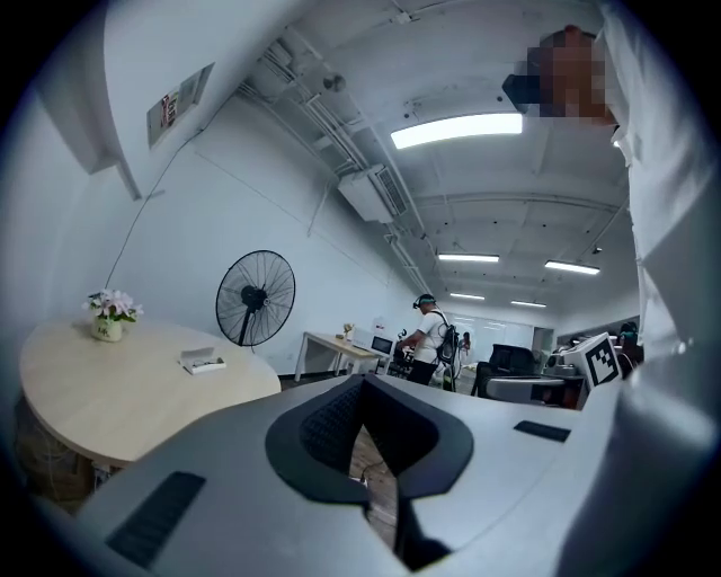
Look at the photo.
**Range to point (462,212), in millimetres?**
3147 millimetres

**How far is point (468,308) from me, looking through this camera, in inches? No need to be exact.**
244 inches

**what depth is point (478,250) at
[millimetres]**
4242 millimetres

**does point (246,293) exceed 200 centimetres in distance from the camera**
nope

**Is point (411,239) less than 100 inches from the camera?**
nope

